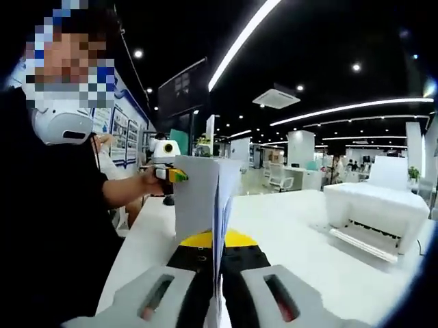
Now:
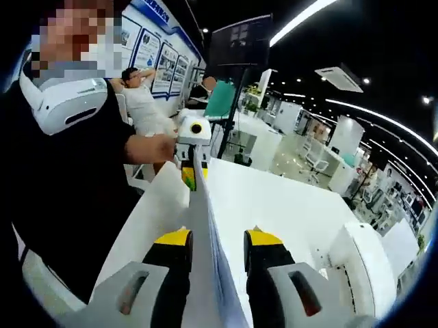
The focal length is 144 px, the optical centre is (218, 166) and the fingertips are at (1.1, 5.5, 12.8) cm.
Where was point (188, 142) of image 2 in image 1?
[164, 161]
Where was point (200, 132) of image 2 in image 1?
[172, 149]
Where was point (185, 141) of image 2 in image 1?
[161, 161]
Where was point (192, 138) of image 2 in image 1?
[166, 157]
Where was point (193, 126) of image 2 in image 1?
[165, 146]
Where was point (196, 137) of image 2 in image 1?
[169, 155]
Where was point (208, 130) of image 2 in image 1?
[178, 148]
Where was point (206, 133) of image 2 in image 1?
[177, 150]
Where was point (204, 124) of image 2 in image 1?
[174, 143]
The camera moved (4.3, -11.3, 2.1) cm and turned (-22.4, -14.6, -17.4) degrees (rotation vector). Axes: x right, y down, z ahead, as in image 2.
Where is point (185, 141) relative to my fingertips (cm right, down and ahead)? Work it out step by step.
In image 1: (161, 161)
Lens distortion: small
With the camera's turn undone = (161, 161) rotated by (22.4, 14.6, 17.4) degrees = (209, 91)
Shift in y = 91 - 141 = -50 px
Pixels from centre = 91 - 166 = -75 px
Depth = (focal length × move down - pixels from centre × move ahead) / shift = (144 × (-11.3) - (-75) × 2.1) / (-50) = (-1627.2 - (-157.5)) / (-50) = -1469.7 / (-50) = 29.4 cm
Right of the camera ≈ -7.0 cm
Down from the camera ≈ -5.2 cm
From the fingertips = (right, down, depth) - fingertips = (-7.0, -5.2, 29.4) - (1.1, 5.5, 12.8) = (-8.1, -10.7, 16.6) cm
Would closing now pinch that exact spot? no
